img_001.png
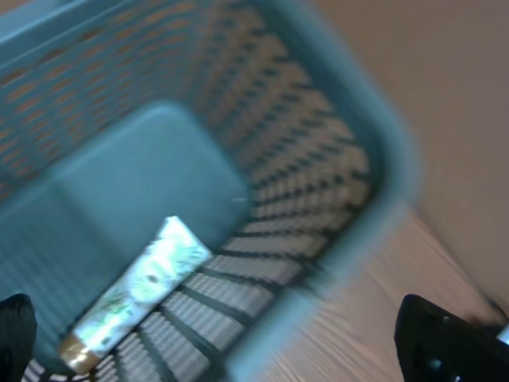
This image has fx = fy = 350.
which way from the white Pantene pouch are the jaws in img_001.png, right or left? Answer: right
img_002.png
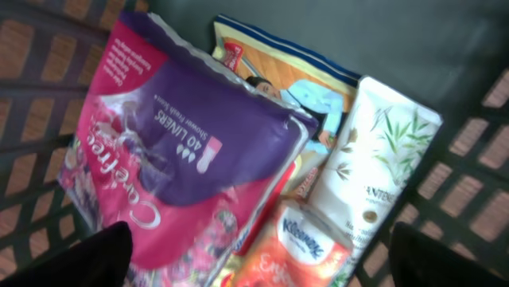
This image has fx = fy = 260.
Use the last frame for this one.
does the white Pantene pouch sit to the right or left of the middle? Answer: right
